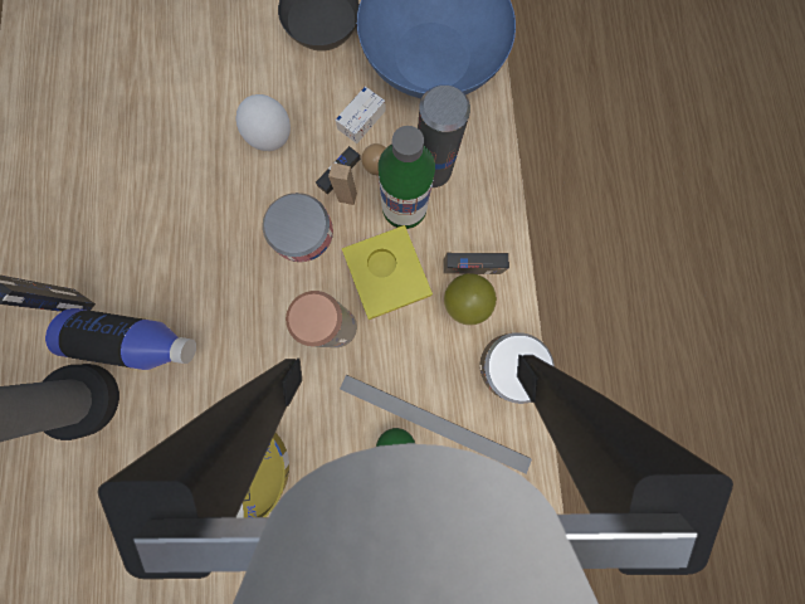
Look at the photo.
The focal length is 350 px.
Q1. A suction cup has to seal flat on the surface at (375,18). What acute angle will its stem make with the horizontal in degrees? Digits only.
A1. 43

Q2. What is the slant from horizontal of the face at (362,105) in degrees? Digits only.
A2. 0

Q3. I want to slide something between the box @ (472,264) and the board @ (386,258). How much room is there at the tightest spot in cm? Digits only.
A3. 2.6

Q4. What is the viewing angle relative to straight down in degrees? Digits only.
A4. 8

